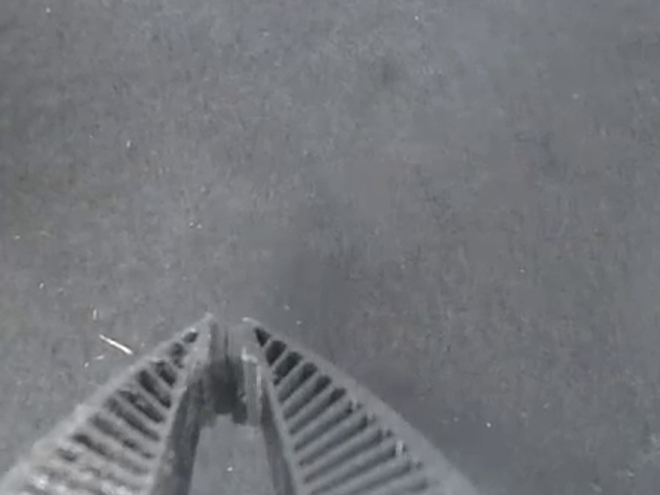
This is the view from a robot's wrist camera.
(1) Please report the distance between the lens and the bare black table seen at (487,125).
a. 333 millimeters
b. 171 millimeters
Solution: b
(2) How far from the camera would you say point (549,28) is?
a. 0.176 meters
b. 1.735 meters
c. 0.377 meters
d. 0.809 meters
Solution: a
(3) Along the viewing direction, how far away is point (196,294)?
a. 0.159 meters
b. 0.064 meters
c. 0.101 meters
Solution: a
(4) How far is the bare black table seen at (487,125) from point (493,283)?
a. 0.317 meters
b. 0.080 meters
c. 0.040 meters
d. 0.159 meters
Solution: c
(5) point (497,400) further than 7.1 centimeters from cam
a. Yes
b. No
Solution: a
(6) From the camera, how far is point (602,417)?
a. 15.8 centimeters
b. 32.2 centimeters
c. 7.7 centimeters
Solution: a
